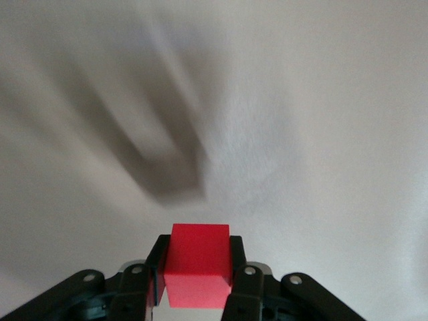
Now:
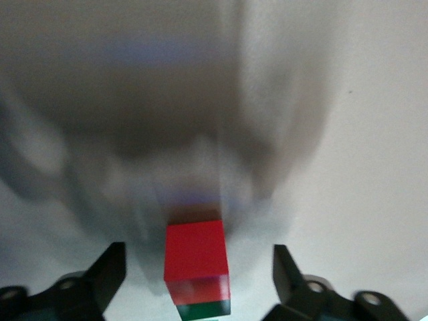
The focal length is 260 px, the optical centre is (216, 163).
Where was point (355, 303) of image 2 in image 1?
on the gripper
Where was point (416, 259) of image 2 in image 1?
[387, 307]
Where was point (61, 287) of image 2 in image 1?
on the gripper
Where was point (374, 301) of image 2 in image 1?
on the gripper
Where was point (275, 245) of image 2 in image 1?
on the gripper
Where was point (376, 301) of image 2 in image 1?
on the gripper
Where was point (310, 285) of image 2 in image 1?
on the gripper
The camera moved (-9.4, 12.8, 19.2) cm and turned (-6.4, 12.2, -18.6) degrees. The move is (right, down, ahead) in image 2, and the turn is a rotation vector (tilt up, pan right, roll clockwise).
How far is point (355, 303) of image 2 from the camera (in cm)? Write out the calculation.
Match in image 1: it moves with the camera, so can't triangulate
Depth by eye ≈ 9.7 cm
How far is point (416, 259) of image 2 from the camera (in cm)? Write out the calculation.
Match in image 1: (387, 307)
Lens distortion: small
Corrected for the turn = (387, 307) rotated by (6.4, -12.2, 18.6) degrees = (269, 293)
Shift in x = 269 - 416 = -147 px
Pixels from centre = 269 - 216 = 53 px
Depth = (focal length * move right - pixels from centre * move ahead) / shift = (260 * (-9.4) - 53 * 19.2) / (-147) = (-2444 - 1017.6) / (-147) = -3461.6 / (-147) = 23.5 cm
